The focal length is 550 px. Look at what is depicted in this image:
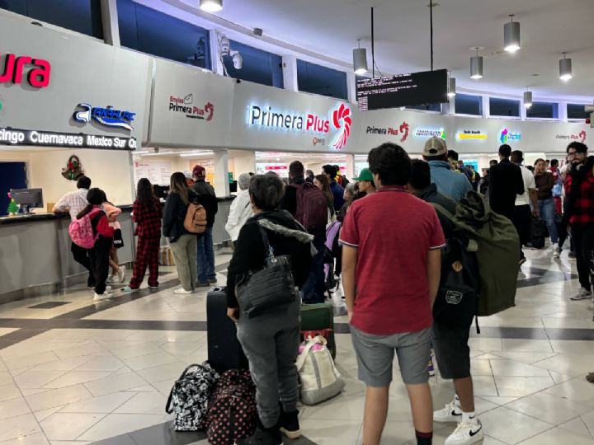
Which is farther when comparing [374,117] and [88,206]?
[374,117]

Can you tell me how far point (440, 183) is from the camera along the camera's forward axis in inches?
139

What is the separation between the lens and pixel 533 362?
3.85 m

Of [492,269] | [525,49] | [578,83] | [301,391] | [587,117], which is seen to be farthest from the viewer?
[587,117]

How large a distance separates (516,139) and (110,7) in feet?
57.6

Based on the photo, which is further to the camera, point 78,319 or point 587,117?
point 587,117

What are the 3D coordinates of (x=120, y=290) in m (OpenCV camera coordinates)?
(-2.38, 0.92, 7.57)

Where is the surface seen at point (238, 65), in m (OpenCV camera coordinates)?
(-1.21, -3.29, 11.52)

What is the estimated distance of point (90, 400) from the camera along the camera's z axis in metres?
3.71

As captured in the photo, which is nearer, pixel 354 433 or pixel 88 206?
pixel 354 433

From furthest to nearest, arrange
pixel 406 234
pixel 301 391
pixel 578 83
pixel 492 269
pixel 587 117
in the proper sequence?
pixel 587 117, pixel 578 83, pixel 301 391, pixel 492 269, pixel 406 234

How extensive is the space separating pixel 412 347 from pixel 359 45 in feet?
38.8

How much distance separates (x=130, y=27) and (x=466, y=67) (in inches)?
407

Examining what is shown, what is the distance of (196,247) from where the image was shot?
23.9 feet

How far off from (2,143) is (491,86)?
17457 mm

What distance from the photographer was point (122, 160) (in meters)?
9.32

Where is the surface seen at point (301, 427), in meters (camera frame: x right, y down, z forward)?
(0.03, 1.14, 3.05)

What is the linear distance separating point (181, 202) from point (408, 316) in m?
4.99

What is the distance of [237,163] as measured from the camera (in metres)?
12.6

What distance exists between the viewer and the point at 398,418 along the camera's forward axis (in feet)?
9.97

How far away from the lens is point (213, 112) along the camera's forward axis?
34.0 feet

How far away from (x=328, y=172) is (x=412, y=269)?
4.57 metres

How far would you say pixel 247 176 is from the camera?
20.1 feet
